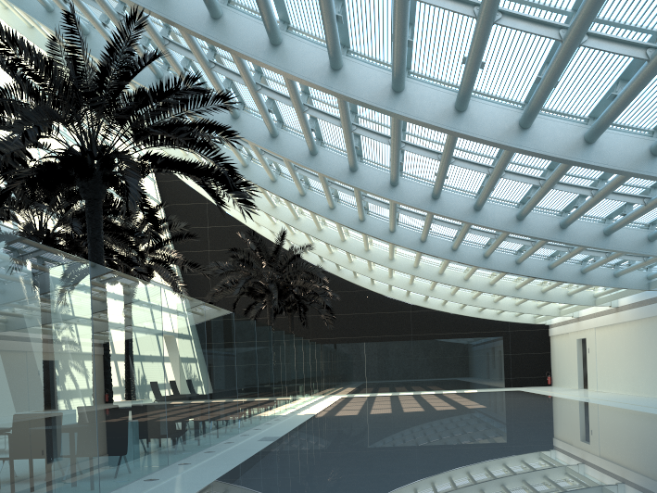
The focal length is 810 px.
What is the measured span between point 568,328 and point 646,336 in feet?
36.4

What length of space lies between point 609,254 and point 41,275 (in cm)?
1622

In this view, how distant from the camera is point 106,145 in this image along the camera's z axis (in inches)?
476

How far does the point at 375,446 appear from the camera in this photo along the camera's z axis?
45.1ft

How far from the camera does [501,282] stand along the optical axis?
29763mm

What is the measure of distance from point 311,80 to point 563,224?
7.65 metres

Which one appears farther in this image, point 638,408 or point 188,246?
point 188,246

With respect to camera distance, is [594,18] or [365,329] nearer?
[594,18]

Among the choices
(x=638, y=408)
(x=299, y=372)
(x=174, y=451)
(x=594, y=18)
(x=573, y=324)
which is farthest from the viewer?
(x=573, y=324)

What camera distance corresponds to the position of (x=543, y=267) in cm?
2371

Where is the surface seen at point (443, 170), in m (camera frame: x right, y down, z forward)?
(2.17, -1.39, 15.57)

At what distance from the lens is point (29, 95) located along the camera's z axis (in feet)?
38.0

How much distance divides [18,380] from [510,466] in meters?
6.20

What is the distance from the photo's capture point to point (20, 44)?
12.3 metres

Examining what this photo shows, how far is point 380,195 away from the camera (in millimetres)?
18197

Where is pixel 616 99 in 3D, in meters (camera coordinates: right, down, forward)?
(3.56, -1.79, 10.27)

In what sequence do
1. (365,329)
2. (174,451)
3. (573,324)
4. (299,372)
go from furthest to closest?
(365,329) → (573,324) → (299,372) → (174,451)

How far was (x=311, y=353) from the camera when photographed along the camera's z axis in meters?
35.2

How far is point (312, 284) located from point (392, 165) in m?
14.2

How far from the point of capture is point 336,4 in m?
10.9

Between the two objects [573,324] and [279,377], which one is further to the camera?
[573,324]

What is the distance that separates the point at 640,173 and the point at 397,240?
498 inches

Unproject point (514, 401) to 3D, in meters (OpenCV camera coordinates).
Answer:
(6.48, 5.35, 27.45)
